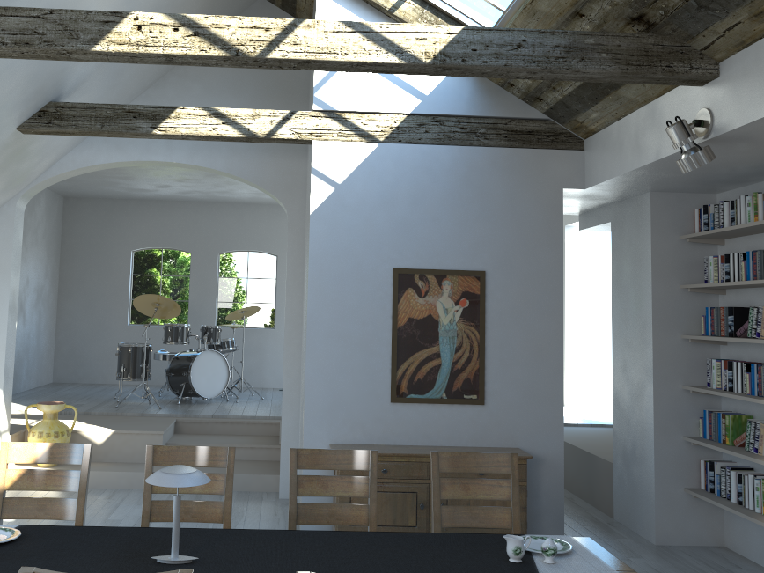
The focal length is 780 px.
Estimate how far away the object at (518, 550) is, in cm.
315.2
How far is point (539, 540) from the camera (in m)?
3.32
